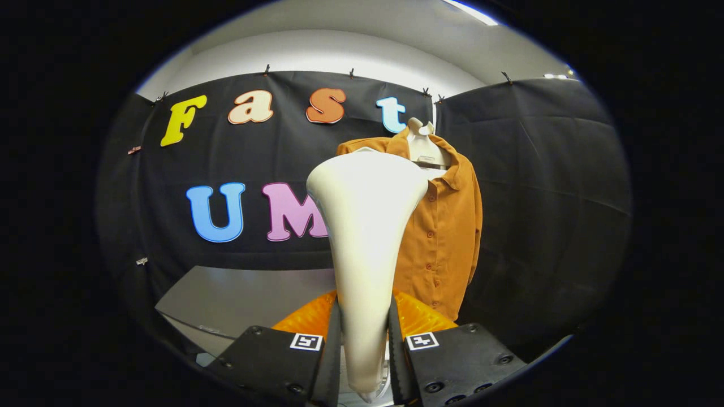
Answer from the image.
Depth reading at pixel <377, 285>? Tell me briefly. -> The camera is 0.101 meters from pixel <377, 285>.
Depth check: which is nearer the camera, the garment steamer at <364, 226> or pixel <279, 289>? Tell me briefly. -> The garment steamer at <364, 226>, it seems.
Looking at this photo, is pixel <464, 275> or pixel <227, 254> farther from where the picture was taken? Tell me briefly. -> Pixel <227, 254> is the more distant one.
